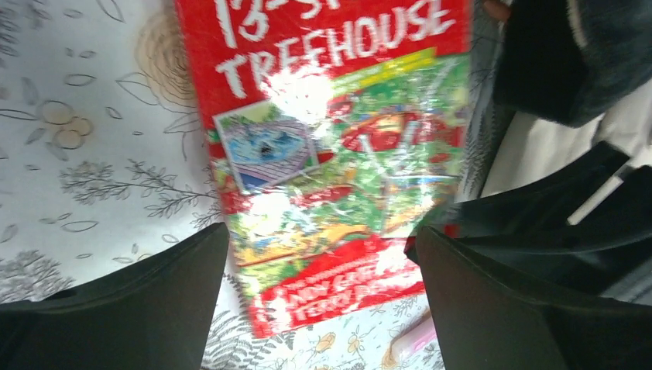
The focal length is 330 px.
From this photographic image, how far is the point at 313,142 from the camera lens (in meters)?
0.15

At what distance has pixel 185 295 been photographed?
0.340 feet

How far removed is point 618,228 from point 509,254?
0.149 ft

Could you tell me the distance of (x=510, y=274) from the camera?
8.9cm

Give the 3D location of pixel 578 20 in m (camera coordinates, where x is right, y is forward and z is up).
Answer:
(0.115, 0.151, 0.075)

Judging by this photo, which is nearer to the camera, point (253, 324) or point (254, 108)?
point (254, 108)

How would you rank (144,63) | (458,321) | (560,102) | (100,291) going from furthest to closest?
1. (560,102)
2. (144,63)
3. (458,321)
4. (100,291)

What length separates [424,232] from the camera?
139 millimetres

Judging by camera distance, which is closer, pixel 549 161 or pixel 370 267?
pixel 370 267

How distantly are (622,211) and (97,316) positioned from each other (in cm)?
19.5

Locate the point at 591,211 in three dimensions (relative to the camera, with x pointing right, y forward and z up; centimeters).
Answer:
(12.8, 15.7, -1.3)

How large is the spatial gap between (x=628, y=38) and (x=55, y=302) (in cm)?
22.6

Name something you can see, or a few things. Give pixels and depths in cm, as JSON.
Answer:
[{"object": "cover", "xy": [331, 155], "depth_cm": 15.9}]

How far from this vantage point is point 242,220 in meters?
0.16

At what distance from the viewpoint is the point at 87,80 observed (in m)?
0.12

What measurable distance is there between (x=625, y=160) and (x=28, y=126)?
0.893ft

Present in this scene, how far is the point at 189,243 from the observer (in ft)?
0.38

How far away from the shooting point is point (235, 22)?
124 mm
